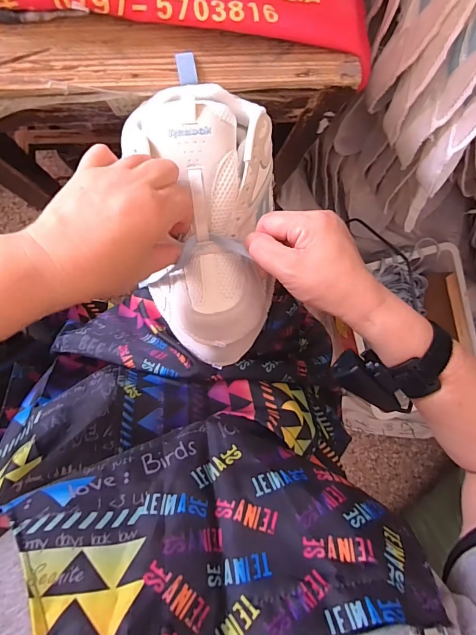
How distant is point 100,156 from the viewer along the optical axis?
0.280m

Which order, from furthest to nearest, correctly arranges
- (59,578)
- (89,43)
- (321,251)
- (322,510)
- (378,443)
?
(378,443) > (89,43) > (321,251) > (322,510) > (59,578)

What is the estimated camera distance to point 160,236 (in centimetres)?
26.6

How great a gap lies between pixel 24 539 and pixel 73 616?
47 mm

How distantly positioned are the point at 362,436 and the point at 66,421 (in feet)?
2.414

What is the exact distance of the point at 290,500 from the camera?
233 millimetres

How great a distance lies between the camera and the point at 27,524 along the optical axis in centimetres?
20.3

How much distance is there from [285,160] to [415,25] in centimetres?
19.6

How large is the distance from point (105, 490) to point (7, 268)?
0.143 metres

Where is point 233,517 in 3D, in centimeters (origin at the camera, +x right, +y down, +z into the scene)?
(-0.3, 12.1, 22.5)

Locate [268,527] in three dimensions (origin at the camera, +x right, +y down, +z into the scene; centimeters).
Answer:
(1.8, 12.6, 22.3)

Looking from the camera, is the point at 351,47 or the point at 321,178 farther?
the point at 321,178

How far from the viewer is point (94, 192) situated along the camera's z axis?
0.811ft

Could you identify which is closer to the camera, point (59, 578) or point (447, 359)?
point (59, 578)

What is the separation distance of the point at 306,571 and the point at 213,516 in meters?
0.060

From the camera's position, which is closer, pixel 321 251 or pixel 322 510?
pixel 322 510

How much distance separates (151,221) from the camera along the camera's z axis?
0.829 feet

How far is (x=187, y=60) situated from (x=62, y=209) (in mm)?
191

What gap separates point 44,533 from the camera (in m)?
0.198

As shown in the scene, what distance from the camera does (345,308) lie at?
0.295 m

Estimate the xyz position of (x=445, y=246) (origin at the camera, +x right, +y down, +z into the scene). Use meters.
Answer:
(0.401, -0.137, 0.720)

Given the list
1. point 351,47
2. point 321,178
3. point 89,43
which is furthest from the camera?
point 321,178

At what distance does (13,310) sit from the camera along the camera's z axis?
0.713 ft
